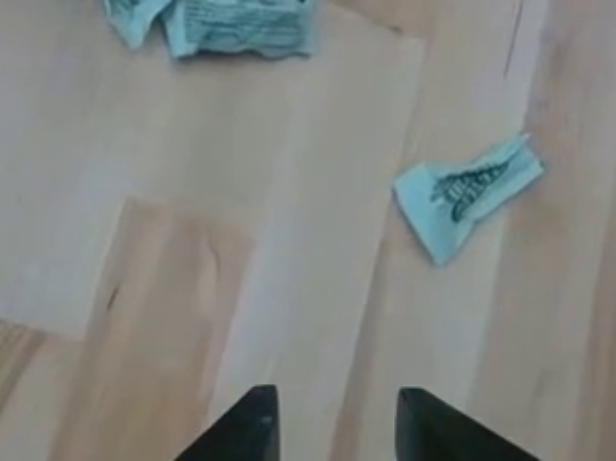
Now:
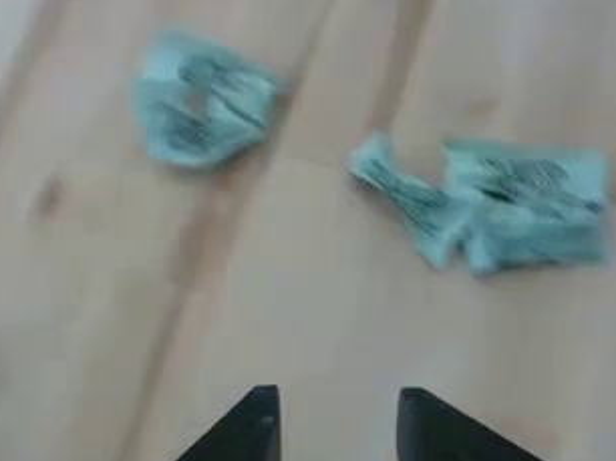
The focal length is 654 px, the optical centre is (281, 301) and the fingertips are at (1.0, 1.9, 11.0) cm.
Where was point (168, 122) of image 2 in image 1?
out of view
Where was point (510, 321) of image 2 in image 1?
[207, 115]
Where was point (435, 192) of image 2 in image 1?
out of view
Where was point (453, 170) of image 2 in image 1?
out of view
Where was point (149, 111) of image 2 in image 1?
out of view
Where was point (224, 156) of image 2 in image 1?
out of view
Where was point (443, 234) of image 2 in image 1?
[141, 8]
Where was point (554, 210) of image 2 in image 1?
out of view
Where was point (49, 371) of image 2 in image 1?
out of view
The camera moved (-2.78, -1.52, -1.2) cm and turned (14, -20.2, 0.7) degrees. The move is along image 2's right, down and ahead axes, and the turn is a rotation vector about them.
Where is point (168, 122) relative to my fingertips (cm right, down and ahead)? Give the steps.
Match in image 1: out of view, so can't triangulate
Estimated depth ~ 26.1 cm
Right of the camera = (x - centre x) * depth / focal length = (168 - 281) * 26.1 / 654 = -4.5 cm
Down from the camera = (y - centre y) * depth / focal length = (122 - 301) * 26.1 / 654 = -7.1 cm
From the fingertips = (right, down, depth) - fingertips = (-4.5, -7.1, 26.1) - (1.0, 1.9, 11.0) = (-5.5, -9.0, 15.1) cm
Would closing now pinch that exact spot? no
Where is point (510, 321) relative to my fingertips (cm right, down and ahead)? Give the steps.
Match in image 1: (207, 115)
Lens distortion: small
Without the rotation = (207, 115) rotated by (-14, 20.2, -0.7) degrees = (439, 278)
Shift in x = 439 - 510 = -71 px
Pixels from centre = 439 - 281 = 158 px
Depth = (focal length * move right - pixels from centre * move ahead) / shift = (654 * (-2.78) - 158 * (-1.2)) / (-71) = (-1818.12 - (-189.6)) / (-71) = -1628.52 / (-71) = 22.9 cm
Right of the camera = (x - centre x) * depth / focal length = (510 - 281) * 22.9 / 654 = 8.0 cm
Down from the camera = (y - centre y) * depth / focal length = (321 - 301) * 22.9 / 654 = 0.7 cm
From the fingertips = (right, down, depth) - fingertips = (8.0, 0.7, 22.9) - (1.0, 1.9, 11.0) = (7.0, -1.2, 11.9) cm
Would closing now pinch that exact spot? no
